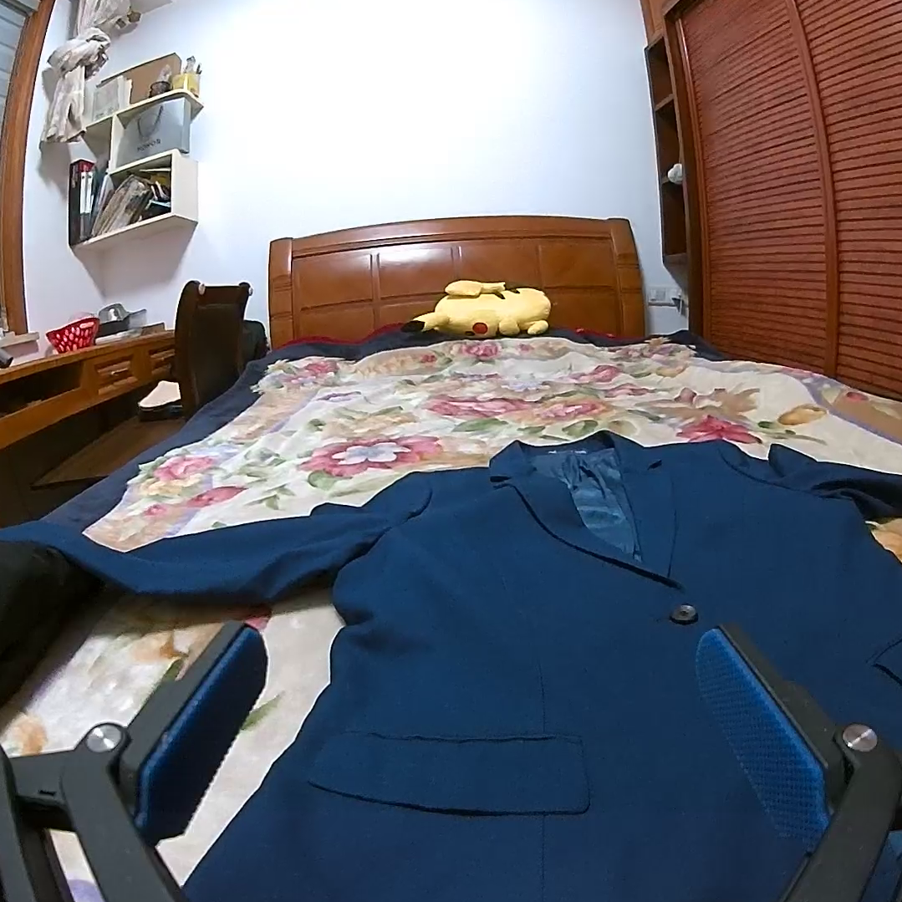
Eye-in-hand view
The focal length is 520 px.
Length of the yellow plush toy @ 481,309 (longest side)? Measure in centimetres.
about 39.0 centimetres

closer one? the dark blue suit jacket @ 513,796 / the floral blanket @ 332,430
the dark blue suit jacket

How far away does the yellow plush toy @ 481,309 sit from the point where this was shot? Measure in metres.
about 1.665 metres

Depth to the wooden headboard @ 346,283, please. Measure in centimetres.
about 179.4 centimetres

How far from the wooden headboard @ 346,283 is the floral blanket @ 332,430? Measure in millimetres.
about 1140 millimetres

